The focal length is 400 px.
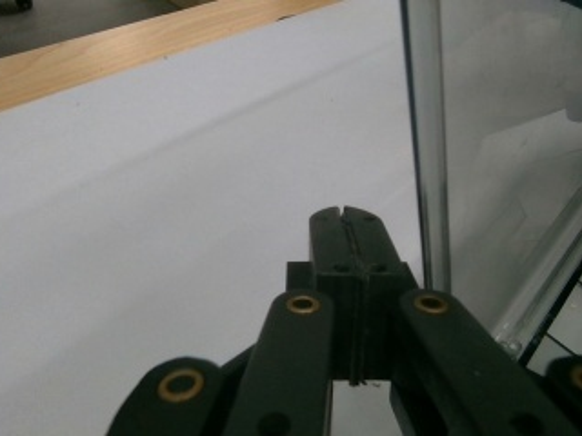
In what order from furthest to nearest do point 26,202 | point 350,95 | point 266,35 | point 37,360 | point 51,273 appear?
point 266,35 > point 350,95 > point 26,202 > point 51,273 > point 37,360

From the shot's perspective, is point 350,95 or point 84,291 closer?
point 84,291

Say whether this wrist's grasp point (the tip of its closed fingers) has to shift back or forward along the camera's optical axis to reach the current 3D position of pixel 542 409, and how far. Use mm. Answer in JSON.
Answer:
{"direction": "back", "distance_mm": 74}

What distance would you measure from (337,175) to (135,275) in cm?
11.1

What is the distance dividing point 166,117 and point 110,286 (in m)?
0.11

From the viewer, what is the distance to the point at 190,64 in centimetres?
26.7

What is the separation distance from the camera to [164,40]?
325 millimetres

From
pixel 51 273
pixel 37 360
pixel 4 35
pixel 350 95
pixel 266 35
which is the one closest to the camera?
pixel 37 360

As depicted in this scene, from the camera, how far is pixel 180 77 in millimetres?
257

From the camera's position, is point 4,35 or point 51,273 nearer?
point 51,273

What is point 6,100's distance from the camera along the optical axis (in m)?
0.26

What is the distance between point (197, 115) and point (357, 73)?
0.12 metres

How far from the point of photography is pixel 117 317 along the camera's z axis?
0.499ft

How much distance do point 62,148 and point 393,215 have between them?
17.4cm

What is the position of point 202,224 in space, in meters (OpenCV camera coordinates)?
(-0.041, 0.003, 0.183)

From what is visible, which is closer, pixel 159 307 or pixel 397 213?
pixel 159 307

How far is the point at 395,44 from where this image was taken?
0.31m

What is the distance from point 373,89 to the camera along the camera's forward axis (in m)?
0.27

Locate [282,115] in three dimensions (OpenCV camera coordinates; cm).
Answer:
(-0.5, -6.3, 24.1)

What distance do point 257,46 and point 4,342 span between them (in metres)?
0.24

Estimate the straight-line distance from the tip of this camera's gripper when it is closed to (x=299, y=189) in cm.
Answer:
9.2

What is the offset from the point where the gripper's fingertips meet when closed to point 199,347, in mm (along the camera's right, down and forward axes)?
(-46, 41, 34)

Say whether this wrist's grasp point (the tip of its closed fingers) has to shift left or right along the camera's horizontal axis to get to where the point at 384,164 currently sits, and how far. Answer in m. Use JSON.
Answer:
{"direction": "right", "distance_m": 0.040}

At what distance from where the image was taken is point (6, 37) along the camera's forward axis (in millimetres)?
1365

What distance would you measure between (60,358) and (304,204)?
0.390 ft

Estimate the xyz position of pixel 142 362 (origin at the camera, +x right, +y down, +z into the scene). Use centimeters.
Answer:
(-5.3, 5.2, 14.2)

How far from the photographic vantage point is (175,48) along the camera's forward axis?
1.048ft
